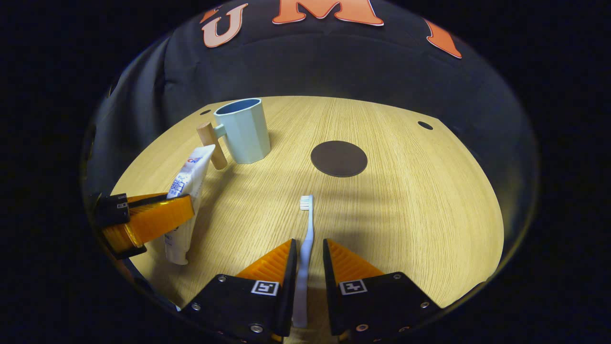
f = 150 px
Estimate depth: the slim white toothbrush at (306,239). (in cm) 13.7 cm.
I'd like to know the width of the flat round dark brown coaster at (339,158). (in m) 0.087 m.
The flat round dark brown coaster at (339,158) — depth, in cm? 22.1 cm.
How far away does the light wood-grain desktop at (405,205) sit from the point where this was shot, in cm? 16.1 cm.
